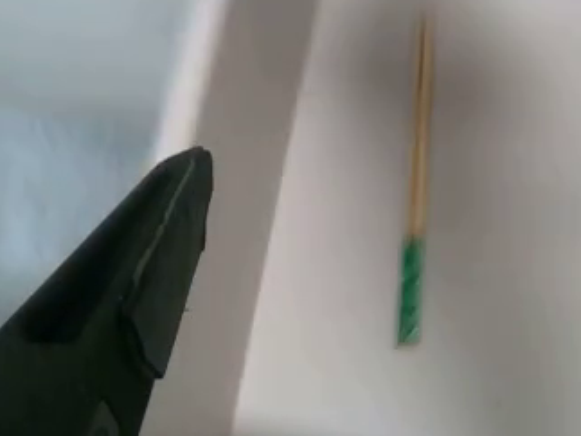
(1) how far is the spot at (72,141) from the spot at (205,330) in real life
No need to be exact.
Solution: Looks like 67 centimetres.
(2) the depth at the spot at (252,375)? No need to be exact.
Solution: The depth is 42 centimetres.
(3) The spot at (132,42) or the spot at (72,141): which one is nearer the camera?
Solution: The spot at (132,42) is nearer the lens.
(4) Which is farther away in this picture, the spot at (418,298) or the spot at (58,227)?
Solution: The spot at (58,227) is further.
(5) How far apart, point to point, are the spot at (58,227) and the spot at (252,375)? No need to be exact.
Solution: It's about 61 centimetres.
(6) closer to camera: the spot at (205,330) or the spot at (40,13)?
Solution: The spot at (205,330) is nearer.
